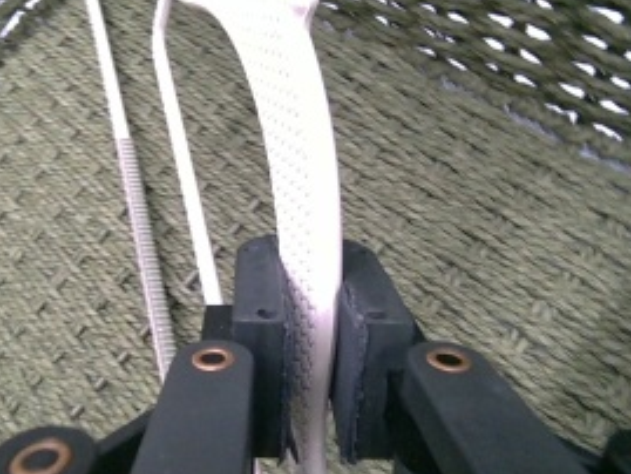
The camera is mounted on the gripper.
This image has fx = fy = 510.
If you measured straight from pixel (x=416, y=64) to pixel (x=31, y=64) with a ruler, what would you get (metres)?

about 0.192 meters

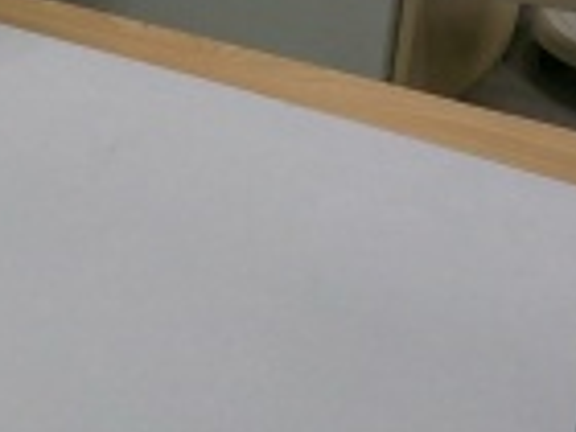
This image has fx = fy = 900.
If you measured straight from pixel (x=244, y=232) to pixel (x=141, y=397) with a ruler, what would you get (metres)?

about 0.112 meters

